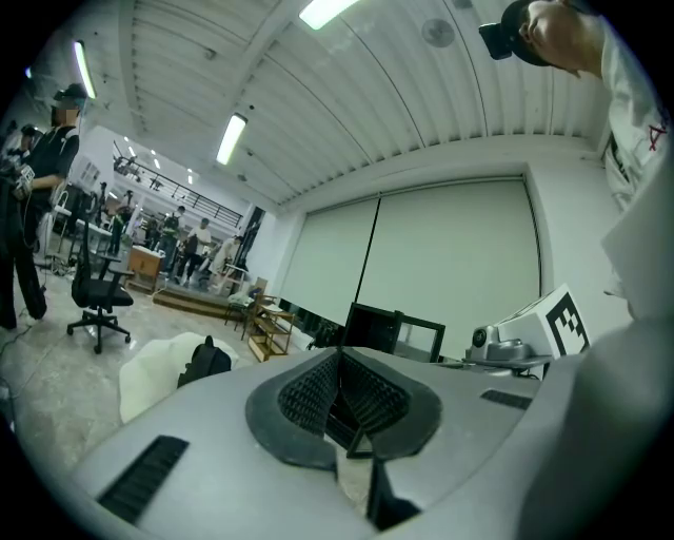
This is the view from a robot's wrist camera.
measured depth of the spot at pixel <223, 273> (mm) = 3356
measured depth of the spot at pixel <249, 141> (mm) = 1897
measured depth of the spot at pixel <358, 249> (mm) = 2074
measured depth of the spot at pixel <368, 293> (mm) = 1782
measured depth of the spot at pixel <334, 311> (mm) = 2002
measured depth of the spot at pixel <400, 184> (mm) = 1822
